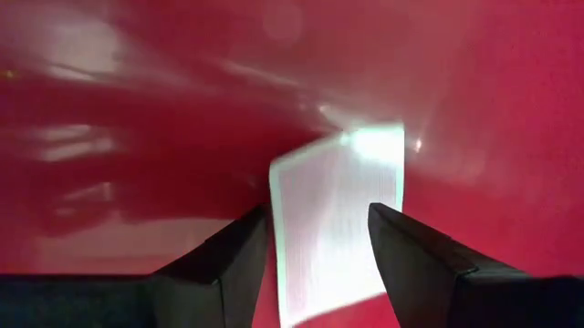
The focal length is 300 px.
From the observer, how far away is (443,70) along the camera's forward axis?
127 millimetres

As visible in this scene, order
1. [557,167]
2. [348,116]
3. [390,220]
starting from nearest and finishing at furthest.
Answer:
[390,220]
[348,116]
[557,167]

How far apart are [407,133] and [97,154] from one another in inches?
4.72

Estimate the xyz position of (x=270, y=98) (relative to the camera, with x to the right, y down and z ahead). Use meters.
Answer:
(-0.009, -0.025, 0.107)

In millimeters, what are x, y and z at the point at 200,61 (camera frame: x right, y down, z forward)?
(-31, -34, 96)

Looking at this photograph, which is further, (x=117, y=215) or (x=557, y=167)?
(x=557, y=167)

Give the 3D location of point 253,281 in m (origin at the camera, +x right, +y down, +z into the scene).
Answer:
(-0.011, 0.031, 0.081)

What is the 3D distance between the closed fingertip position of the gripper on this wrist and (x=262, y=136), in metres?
0.038

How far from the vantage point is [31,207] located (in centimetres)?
9.4

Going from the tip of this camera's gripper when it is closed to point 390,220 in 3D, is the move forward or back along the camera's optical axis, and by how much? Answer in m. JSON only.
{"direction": "back", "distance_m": 0.023}

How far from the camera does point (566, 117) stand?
161 mm

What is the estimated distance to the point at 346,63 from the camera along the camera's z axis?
0.112 metres

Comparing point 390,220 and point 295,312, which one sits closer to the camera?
point 390,220

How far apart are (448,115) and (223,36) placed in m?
0.105

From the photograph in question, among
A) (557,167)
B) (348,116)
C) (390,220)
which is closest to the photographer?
(390,220)

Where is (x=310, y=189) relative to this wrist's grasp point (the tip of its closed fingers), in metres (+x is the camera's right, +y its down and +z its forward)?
(-0.003, -0.010, 0.011)

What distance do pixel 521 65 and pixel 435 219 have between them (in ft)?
0.279

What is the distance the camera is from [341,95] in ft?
0.381

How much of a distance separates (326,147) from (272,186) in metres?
0.026

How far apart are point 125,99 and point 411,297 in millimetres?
101

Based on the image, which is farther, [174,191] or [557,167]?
[557,167]

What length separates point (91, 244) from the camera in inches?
4.11

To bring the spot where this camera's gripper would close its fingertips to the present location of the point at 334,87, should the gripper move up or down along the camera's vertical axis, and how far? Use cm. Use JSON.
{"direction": "up", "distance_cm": 5.0}

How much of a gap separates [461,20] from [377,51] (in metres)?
0.040

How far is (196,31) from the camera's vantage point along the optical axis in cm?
9.3

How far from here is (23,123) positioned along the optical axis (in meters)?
0.086

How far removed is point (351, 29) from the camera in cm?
10.8
